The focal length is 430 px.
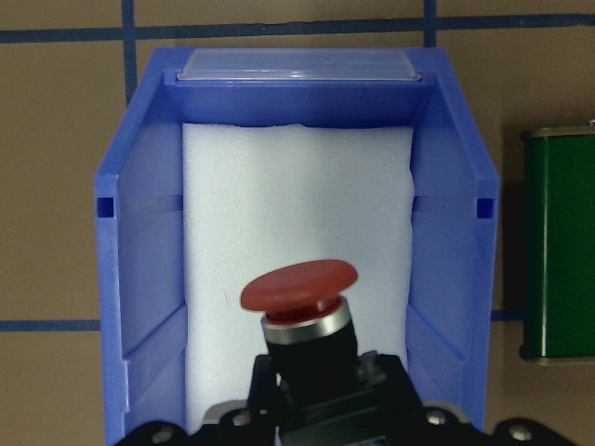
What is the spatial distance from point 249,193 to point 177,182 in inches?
2.06

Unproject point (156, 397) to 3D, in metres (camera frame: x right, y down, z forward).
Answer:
(-0.090, 0.108, 0.271)

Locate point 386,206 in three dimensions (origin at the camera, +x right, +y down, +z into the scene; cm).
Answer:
(6.4, -1.3, 32.0)

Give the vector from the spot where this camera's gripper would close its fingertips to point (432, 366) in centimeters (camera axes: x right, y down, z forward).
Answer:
(7.0, 3.0, 10.7)

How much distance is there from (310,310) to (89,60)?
30.3 cm

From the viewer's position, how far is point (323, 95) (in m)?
0.288

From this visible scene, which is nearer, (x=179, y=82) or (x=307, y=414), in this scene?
(x=307, y=414)

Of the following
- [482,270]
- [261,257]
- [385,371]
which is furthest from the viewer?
[261,257]

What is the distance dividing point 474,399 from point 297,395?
0.127m

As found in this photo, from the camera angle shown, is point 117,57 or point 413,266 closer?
point 413,266

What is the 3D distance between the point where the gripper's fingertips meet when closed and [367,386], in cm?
3.0

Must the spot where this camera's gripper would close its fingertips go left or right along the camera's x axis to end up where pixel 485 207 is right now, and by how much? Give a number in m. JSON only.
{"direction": "right", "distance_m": 0.079}

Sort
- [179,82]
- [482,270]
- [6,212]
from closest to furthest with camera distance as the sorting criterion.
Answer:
[482,270] → [179,82] → [6,212]

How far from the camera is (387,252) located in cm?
32.3

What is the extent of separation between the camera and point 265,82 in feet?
0.910

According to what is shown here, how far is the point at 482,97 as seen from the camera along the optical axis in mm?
346

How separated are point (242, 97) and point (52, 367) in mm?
277

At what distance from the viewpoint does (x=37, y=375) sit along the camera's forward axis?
1.190 feet

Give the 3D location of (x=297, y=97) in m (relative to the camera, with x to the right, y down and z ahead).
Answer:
(-0.002, -0.086, 0.289)

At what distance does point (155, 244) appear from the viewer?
0.883 ft

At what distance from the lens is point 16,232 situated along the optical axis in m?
0.352

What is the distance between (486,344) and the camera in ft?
0.717

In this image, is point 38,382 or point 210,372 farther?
point 38,382

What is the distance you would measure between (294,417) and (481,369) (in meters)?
0.145

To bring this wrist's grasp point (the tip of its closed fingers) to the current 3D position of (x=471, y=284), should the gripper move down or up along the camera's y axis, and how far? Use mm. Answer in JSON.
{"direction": "up", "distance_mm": 27}

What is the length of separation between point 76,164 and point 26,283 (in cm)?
10.8

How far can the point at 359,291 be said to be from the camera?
0.326m
